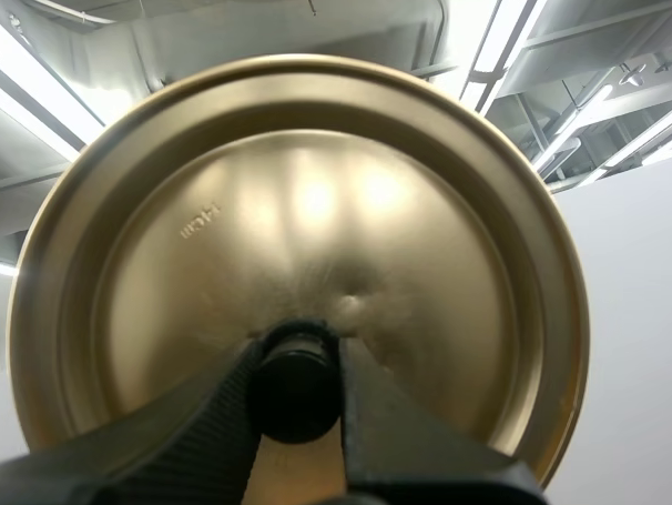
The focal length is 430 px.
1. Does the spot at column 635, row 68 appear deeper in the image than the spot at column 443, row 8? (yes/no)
Yes
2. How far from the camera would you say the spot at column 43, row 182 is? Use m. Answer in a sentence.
The photo places the spot at column 43, row 182 at a depth of 2.1 m.
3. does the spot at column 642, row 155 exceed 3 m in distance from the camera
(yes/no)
Yes
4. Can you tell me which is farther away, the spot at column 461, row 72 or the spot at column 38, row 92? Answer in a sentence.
Of the spot at column 461, row 72 and the spot at column 38, row 92, the one with the larger depth is the spot at column 461, row 72.
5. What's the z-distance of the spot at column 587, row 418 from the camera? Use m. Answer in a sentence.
In this image, the depth of the spot at column 587, row 418 is roughly 0.5 m.
